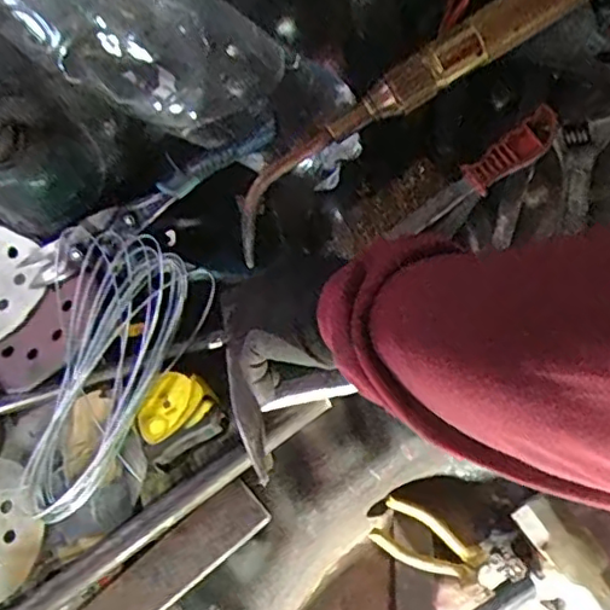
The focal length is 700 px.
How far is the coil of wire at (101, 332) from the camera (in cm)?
53.4
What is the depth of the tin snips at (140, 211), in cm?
54.4
